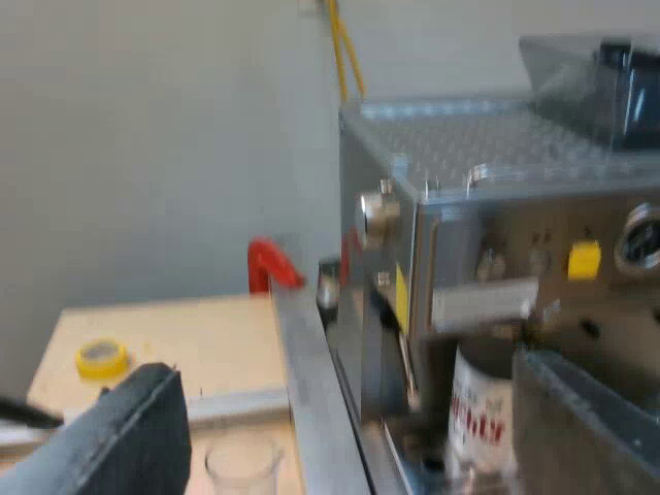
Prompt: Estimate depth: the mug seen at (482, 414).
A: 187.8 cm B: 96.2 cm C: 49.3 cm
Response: C

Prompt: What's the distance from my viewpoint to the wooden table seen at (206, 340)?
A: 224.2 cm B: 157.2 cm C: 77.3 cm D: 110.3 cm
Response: C

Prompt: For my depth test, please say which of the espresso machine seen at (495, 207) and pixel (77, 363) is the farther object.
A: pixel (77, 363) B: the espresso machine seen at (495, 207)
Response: A

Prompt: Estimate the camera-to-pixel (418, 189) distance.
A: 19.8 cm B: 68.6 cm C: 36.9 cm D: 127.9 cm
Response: C

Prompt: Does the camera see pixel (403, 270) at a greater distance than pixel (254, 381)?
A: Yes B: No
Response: B

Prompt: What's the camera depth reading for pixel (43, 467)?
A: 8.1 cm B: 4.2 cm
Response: A

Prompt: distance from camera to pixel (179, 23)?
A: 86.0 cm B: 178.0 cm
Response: A

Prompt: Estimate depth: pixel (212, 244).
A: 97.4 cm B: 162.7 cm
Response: A

